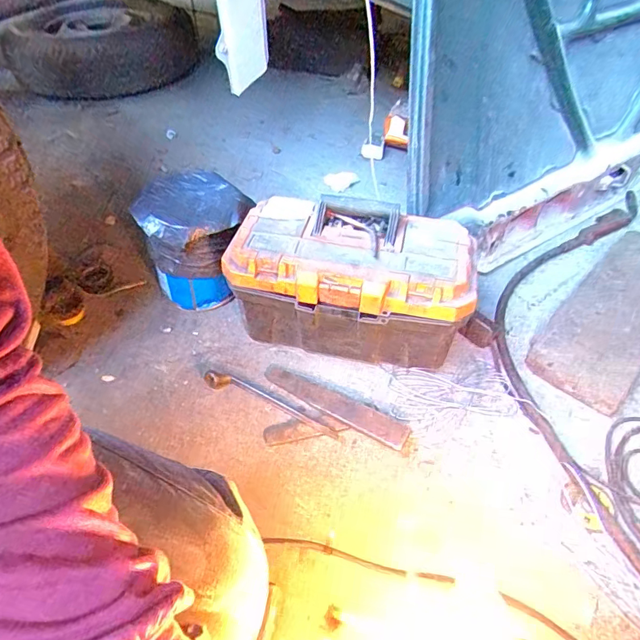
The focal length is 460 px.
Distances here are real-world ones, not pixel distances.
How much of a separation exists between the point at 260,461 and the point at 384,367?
26.5 cm

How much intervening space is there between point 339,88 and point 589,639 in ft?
5.414

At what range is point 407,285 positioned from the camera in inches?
25.84

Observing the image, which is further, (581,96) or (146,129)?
(146,129)

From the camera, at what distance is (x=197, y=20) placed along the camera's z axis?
168.8cm

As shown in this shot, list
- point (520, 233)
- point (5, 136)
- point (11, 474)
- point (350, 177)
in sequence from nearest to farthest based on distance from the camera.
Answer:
1. point (11, 474)
2. point (5, 136)
3. point (520, 233)
4. point (350, 177)

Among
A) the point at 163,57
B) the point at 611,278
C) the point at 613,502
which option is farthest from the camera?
the point at 163,57

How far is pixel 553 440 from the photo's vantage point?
2.283ft

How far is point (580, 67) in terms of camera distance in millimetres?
947

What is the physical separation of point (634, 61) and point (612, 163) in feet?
0.883

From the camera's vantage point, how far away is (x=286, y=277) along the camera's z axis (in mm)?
686

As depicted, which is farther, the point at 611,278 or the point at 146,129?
the point at 146,129

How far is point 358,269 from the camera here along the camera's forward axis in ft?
2.199

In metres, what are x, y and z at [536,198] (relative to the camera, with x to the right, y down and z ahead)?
(0.458, -0.258, 0.966)

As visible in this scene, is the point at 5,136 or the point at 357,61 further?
the point at 357,61

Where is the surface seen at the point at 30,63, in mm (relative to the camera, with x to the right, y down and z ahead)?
(-979, -865, 1541)

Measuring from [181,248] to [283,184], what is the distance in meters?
0.574

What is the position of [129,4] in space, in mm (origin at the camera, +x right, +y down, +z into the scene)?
(-720, -1193, 1723)

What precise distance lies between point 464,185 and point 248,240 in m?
0.436

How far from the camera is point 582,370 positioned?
0.741 m

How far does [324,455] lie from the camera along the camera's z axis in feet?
2.255

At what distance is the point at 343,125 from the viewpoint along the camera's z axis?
1409 millimetres

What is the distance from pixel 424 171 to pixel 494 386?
418 mm
